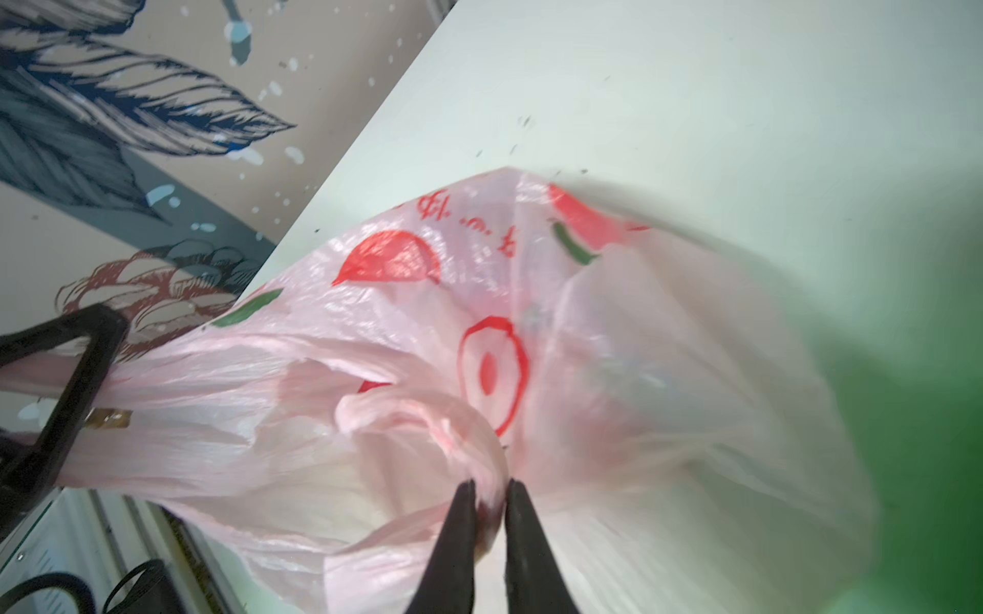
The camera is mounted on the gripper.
For the red fruit at pixel column 394, row 257, the width is 3 centimeters.
Along its longest axis, the red fruit at pixel column 394, row 257 measures 5 centimeters.
